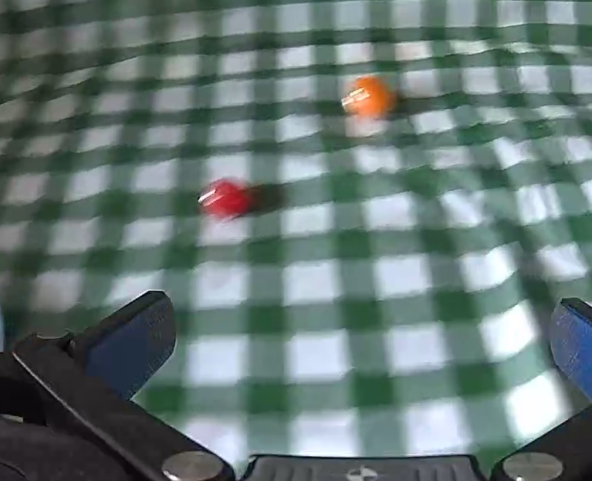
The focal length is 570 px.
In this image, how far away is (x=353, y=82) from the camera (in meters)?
0.50

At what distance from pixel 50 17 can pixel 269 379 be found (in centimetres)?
48.7

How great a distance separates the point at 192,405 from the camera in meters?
0.32

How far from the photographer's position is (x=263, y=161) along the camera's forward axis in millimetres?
462

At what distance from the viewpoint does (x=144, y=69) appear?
0.57 meters

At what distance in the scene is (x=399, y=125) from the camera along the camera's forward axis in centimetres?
48.8

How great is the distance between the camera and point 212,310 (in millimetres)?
365

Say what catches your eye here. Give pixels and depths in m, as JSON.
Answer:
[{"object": "orange fruit", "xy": [367, 96], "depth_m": 0.486}, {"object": "green checked cloth", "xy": [448, 265], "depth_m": 0.381}, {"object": "red fruit", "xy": [224, 198], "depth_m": 0.415}]

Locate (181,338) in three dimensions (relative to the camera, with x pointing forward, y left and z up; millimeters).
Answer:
(351, 71, -61)

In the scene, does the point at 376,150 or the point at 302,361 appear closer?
the point at 302,361

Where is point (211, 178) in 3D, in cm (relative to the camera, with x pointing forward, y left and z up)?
(45.3, 6.7, 4.8)

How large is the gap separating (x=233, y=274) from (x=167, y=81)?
26.4 centimetres

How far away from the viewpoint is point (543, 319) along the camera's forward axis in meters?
0.34

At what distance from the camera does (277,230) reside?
41.1 cm

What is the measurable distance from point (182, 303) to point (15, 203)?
188 mm

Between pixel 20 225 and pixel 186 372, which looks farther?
pixel 20 225

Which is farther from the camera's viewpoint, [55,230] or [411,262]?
[55,230]

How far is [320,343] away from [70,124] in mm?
330
